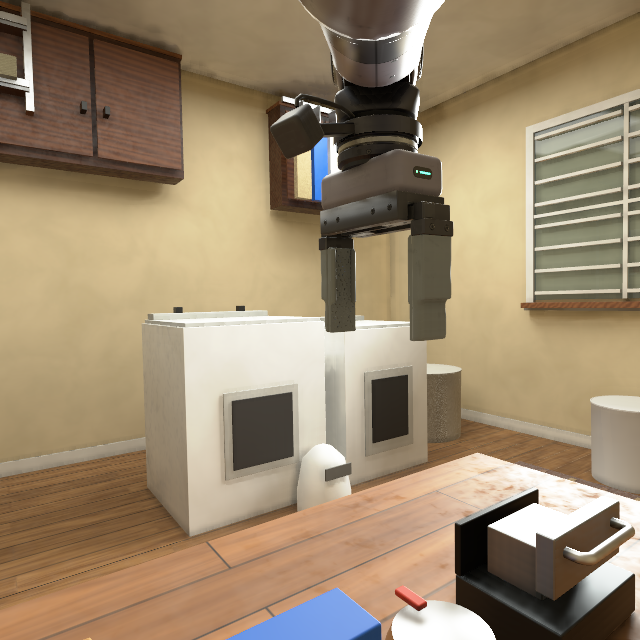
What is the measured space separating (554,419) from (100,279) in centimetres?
344.2

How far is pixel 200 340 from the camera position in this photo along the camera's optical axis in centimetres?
211.0

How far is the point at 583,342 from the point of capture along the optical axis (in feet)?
10.617

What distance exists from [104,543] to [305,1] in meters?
2.396

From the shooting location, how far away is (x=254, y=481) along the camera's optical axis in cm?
228.7

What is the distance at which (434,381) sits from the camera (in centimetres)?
338.5

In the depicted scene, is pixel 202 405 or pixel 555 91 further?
pixel 555 91

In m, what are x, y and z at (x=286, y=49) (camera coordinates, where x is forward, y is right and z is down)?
(3.243, -0.237, -1.911)

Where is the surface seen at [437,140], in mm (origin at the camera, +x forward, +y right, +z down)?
(4219, 1080, -1649)

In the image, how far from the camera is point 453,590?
1.687 ft

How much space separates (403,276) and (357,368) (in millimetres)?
2196

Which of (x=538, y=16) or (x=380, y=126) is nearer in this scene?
(x=380, y=126)

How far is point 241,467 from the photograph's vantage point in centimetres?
222.8

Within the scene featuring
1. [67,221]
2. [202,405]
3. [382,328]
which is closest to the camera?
[202,405]

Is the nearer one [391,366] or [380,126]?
[380,126]

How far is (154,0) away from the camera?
2.695m

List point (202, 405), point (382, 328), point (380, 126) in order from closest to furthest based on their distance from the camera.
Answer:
point (380, 126)
point (202, 405)
point (382, 328)

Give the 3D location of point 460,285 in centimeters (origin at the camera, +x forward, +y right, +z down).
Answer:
(407.2, 124.6, -30.6)

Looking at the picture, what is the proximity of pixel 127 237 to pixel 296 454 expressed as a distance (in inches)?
79.08

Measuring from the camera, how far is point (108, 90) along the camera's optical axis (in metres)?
2.916

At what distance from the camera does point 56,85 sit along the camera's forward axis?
2751mm

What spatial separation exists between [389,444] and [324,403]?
574mm

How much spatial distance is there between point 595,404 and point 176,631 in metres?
2.790
